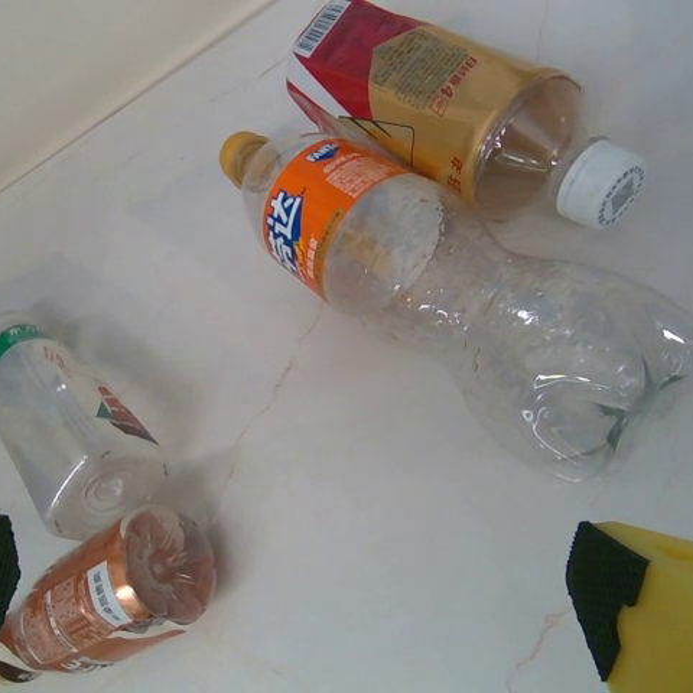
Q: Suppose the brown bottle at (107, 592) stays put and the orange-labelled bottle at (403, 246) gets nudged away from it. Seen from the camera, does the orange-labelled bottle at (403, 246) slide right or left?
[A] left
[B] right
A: [B] right
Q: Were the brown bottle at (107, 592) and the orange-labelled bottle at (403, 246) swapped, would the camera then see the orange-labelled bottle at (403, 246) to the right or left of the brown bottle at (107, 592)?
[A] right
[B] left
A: [B] left
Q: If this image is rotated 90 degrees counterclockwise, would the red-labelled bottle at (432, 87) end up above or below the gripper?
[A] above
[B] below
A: [A] above
